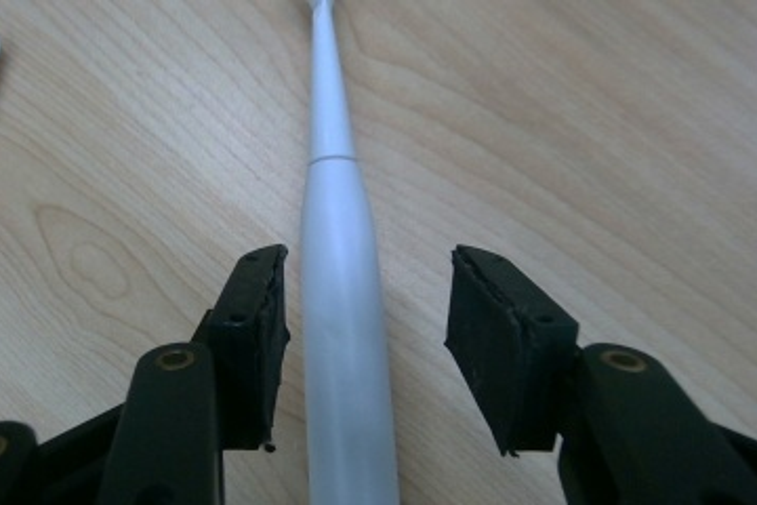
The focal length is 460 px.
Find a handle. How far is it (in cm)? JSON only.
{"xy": [339, 316], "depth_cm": 13.1}
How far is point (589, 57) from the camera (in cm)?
16.3
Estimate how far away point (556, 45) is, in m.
0.16
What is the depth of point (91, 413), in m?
0.15
